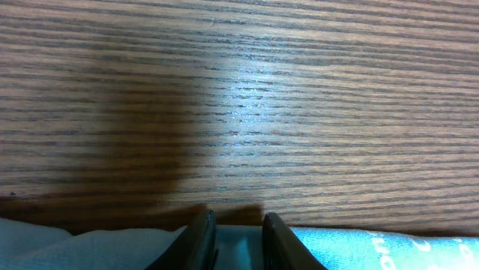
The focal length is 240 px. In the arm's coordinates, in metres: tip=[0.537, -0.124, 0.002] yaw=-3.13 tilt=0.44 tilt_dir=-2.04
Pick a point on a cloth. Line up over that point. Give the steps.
Cloth: at (37, 247)
Going straight down, the gripper lands at: (234, 215)
Gap right in the image ≈ -0.068 m
Gap up in the image ≈ -0.002 m
Image right, in the arm's axes = (cos(yaw), sin(yaw)) = (cos(-3.13), sin(-3.13)) = (-1.000, -0.012)
Image up, in the arm's axes = (-sin(yaw), cos(yaw)) = (0.012, -1.000)
Move = gap right * image right + gap up * image up = -0.068 * (-1.000, -0.012) + (-0.002) * (0.012, -1.000) = (0.068, 0.003) m
Goal = tip + move = (0.537, -0.124) + (0.068, 0.003) = (0.605, -0.121) m
Length of the move = sqrt(0.068^2 + 0.003^2) = 0.068 m
Already lined up (within 0.02 m)? 0.068 >= 0.02, so no
